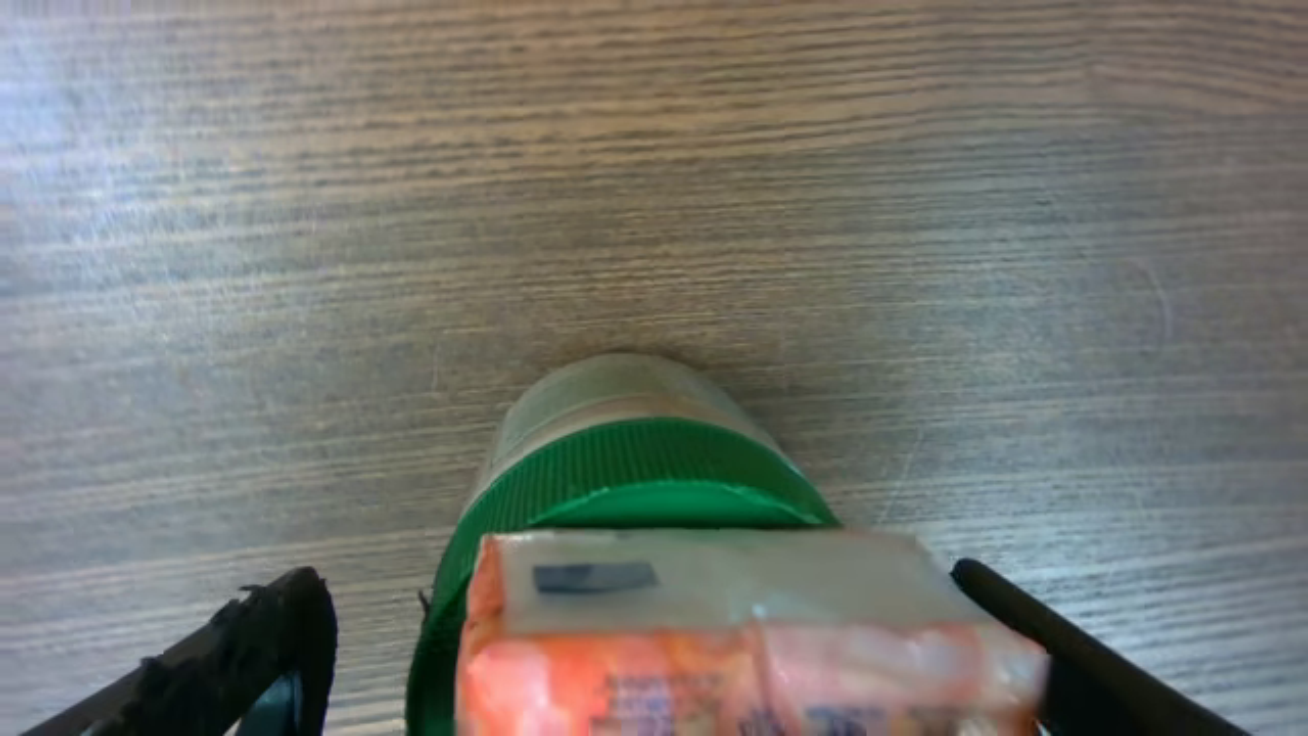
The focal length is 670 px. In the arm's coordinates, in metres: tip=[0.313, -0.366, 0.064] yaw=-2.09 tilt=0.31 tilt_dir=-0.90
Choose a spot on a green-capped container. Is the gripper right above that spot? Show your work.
Green-capped container: pixel (628, 448)
Spot straight below the gripper: (618, 456)
Offset right in the image ≈ -0.003 m
Offset up in the image ≈ 0.024 m
Image right, in the arm's axes = (cos(yaw), sin(yaw)) = (cos(-2.09), sin(-2.09)) = (-0.496, -0.868)
Image up, in the arm's axes = (-sin(yaw), cos(yaw)) = (0.868, -0.496)
Move = offset right × image right + offset up × image up = -0.003 × (-0.496, -0.868) + 0.024 × (0.868, -0.496) = (0.022, -0.009) m
Target = tip + move = (0.313, -0.366) + (0.022, -0.009) = (0.335, -0.375) m
Distance to move = √(0.022² + (-0.009)²) = 0.024 m
Lined up (within 0.02 m)? 0.024 ≥ 0.02, so no
